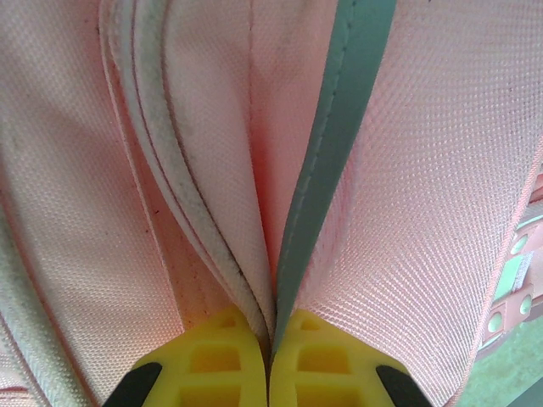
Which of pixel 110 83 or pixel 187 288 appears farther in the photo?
pixel 187 288

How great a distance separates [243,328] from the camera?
79mm

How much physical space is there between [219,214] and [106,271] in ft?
0.120

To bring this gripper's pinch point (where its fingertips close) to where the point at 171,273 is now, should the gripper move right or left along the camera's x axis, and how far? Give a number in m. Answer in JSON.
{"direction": "left", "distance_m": 0.027}

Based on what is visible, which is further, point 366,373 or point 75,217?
point 75,217

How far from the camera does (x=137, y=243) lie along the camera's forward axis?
0.089 m

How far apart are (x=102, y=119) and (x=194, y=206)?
2.9cm

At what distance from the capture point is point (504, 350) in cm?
44.7

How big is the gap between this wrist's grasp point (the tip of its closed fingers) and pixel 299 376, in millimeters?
35

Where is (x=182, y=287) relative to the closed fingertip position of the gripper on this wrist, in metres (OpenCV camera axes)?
(-0.024, -0.011, 0.001)

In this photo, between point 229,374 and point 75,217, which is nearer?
point 229,374

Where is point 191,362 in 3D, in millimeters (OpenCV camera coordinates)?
(-15, 31, 65)

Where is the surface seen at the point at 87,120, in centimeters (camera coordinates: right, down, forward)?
(-4.0, -1.9, 7.4)

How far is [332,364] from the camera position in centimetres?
7.0

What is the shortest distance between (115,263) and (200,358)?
3.7cm

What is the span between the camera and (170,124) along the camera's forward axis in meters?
0.071

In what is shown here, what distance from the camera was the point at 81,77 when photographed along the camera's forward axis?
71 mm

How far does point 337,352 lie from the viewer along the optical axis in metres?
0.070

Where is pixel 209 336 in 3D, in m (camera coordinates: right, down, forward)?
(-0.013, 0.029, 0.074)

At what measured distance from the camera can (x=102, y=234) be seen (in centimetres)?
8.6

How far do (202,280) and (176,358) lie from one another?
30 mm

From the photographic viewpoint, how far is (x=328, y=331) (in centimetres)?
7.7

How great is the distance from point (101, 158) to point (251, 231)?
40 mm
